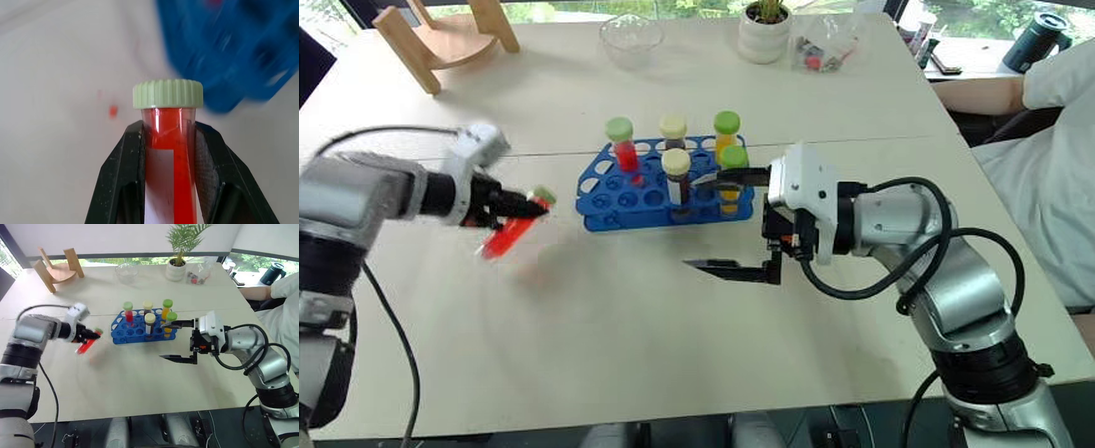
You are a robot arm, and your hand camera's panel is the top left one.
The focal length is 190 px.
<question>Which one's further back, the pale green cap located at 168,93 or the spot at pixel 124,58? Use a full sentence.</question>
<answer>Of the pale green cap located at 168,93 and the spot at pixel 124,58, the one farther from the camera is the spot at pixel 124,58.</answer>
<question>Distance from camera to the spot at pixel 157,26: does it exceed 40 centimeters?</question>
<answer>No.</answer>
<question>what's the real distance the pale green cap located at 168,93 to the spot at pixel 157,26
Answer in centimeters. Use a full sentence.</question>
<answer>In the real scene, the pale green cap located at 168,93 and the spot at pixel 157,26 are separated by 9.0 centimeters, point to point.</answer>
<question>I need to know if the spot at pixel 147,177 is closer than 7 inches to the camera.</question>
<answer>Yes.</answer>
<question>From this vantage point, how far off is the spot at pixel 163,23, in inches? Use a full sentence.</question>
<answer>The distance from the camera to the spot at pixel 163,23 is 5.4 inches.</answer>
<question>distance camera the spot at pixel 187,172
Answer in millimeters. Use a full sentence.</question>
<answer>In camera coordinates, the spot at pixel 187,172 has a depth of 82 millimeters.</answer>
